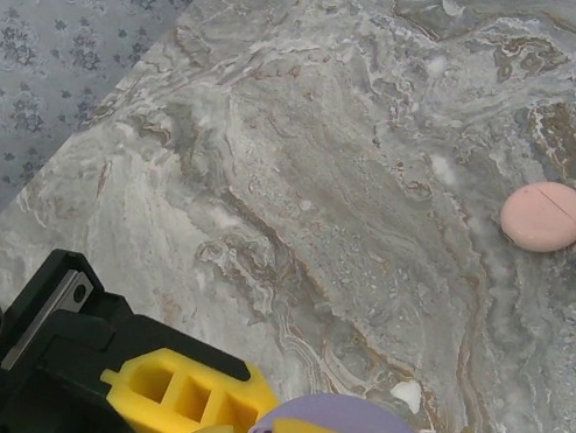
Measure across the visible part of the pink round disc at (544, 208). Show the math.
True size: about 4.7 cm
Edges: (544, 182), (544, 251)
Size in pixels = 251 - 182 = 69 px
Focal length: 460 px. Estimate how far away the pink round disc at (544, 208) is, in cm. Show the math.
Distance from the camera = focal length * true size / size in pixels = 460 * 4.7 / 69 = 31.3 cm
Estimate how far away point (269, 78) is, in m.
0.49
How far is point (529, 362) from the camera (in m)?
0.28
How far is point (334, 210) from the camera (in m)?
0.39
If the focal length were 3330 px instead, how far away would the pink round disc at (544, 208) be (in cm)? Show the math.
Distance from the camera = focal length * true size / size in pixels = 3330 * 4.7 / 69 = 226.8 cm
